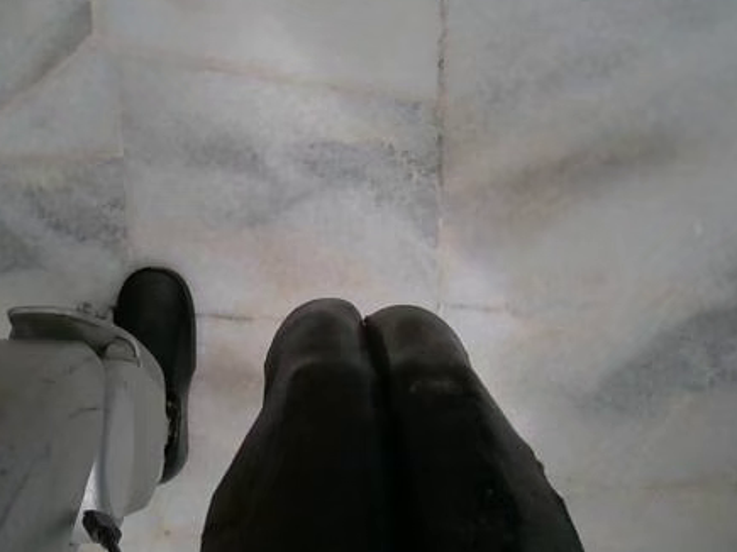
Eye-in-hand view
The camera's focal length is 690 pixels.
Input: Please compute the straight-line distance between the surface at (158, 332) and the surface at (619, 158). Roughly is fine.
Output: Approximately 0.45 m
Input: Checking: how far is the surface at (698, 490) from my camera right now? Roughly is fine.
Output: Approximately 0.70 m
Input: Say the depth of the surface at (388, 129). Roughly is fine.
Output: Approximately 0.63 m
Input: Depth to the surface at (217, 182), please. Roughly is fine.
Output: Approximately 0.61 m
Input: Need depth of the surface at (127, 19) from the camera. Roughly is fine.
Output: Approximately 0.58 m
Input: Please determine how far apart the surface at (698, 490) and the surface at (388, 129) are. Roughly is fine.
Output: Approximately 0.47 m
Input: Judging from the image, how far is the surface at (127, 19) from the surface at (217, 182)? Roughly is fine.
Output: Approximately 0.16 m
